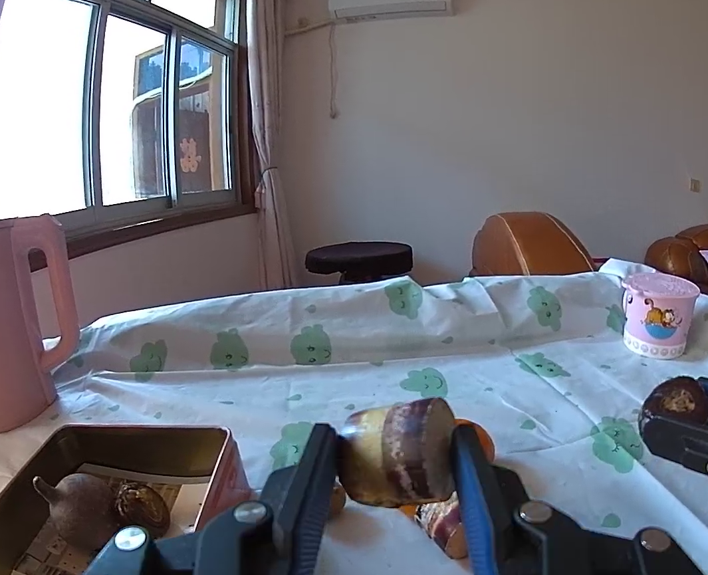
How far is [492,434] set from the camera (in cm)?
27.5

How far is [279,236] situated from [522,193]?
4.909ft

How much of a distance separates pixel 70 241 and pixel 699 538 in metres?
1.503

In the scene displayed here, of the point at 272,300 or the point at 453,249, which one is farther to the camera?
the point at 453,249

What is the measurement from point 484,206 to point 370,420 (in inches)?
97.76

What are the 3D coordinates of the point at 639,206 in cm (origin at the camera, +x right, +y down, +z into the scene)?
(183.7, -59.0, 214.5)

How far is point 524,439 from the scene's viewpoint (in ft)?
0.868

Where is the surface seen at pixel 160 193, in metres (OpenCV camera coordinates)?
(-0.903, -0.455, 1.713)

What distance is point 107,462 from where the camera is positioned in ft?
0.788

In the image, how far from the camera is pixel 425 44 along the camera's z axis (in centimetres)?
223.8

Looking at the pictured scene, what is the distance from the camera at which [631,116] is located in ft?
6.648

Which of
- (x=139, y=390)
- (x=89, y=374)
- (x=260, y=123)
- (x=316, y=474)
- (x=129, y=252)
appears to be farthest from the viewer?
(x=260, y=123)

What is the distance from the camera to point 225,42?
196.6cm

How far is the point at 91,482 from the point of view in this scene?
18.0 cm

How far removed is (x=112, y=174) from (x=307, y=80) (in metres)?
1.524

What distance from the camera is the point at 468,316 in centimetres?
44.4

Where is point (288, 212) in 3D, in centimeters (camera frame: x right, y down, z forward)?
(-43.5, -49.6, 262.6)

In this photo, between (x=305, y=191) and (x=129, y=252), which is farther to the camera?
(x=305, y=191)

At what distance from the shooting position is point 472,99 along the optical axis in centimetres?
226.0

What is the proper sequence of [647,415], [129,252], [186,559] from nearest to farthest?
1. [186,559]
2. [647,415]
3. [129,252]

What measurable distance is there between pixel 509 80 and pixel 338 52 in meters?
1.099

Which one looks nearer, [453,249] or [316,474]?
[316,474]

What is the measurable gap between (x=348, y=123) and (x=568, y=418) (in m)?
2.470
